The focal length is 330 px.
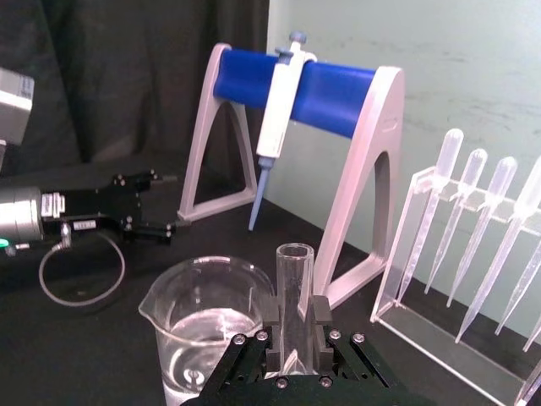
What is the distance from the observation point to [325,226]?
979 mm

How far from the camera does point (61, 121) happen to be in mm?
675

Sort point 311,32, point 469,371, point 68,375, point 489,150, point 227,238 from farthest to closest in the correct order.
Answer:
point 311,32
point 489,150
point 227,238
point 469,371
point 68,375

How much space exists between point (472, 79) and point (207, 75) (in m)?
0.47

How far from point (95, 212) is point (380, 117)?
12.24 inches

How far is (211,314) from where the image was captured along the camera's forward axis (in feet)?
0.97

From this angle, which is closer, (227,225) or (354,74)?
(354,74)

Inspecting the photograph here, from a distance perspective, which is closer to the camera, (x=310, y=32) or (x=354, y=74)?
(x=354, y=74)

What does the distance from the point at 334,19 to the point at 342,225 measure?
0.59 meters

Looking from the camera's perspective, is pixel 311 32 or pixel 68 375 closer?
pixel 68 375

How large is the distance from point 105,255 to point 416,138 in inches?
24.91

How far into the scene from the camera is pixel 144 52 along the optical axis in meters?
0.73

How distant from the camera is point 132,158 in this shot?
0.79m

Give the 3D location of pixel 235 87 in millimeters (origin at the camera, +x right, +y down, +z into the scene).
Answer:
(-49, -163, 468)

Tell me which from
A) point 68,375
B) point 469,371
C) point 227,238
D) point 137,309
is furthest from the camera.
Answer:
point 227,238

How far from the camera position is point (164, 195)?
641 millimetres

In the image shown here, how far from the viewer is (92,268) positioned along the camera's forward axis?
44.8 cm

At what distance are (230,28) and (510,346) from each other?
811mm

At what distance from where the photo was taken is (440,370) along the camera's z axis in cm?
34.5

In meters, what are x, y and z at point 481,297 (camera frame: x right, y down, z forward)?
(0.205, 0.091, 0.320)

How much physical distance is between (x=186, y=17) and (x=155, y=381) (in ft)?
2.41

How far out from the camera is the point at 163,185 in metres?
0.68

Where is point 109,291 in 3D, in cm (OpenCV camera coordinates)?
(-18.4, 10.1, 37.9)
